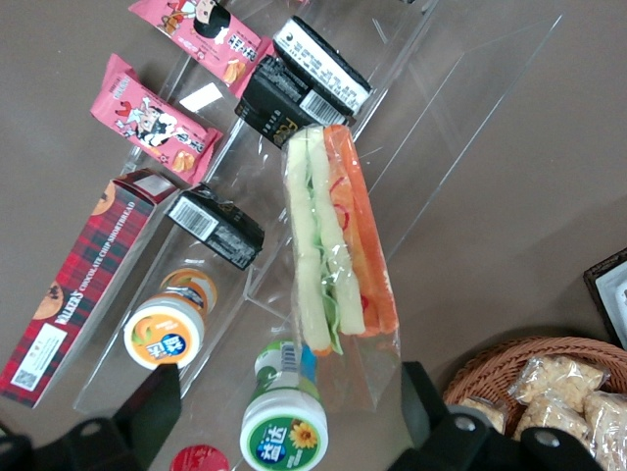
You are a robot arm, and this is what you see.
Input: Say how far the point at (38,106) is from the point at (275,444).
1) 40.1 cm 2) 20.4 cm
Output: 1
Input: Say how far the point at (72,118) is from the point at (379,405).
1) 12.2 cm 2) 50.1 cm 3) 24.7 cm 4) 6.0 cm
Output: 2
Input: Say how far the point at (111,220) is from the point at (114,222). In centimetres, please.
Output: 0.3 cm
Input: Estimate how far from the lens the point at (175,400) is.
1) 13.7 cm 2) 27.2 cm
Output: 1
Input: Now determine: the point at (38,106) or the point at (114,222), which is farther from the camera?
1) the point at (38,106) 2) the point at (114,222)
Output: 1
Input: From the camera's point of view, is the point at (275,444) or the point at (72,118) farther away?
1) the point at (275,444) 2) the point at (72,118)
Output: 2
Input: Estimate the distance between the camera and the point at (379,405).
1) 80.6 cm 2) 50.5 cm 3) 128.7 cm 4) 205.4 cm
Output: 2
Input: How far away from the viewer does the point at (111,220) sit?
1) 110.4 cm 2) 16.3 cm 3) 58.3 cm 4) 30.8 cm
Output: 4
